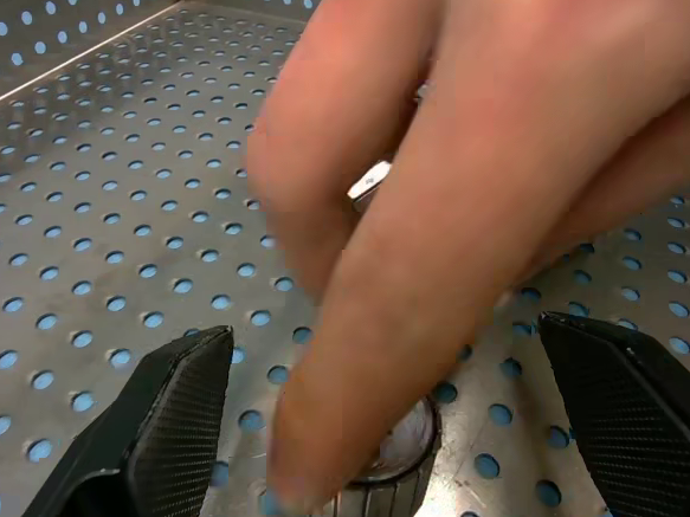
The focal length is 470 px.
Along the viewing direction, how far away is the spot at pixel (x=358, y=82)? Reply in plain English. Along the camera's viewing axis, the spot at pixel (x=358, y=82) is 6.7 centimetres out.
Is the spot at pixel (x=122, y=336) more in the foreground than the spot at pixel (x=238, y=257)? Yes.
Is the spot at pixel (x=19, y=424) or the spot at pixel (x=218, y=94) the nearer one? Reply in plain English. Of the spot at pixel (x=19, y=424) and the spot at pixel (x=218, y=94), the lower depth value goes to the spot at pixel (x=19, y=424).
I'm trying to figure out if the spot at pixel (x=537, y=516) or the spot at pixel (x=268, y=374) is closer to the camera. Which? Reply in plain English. In this photo, of the spot at pixel (x=537, y=516) and the spot at pixel (x=268, y=374), the one closer to the camera is the spot at pixel (x=537, y=516).
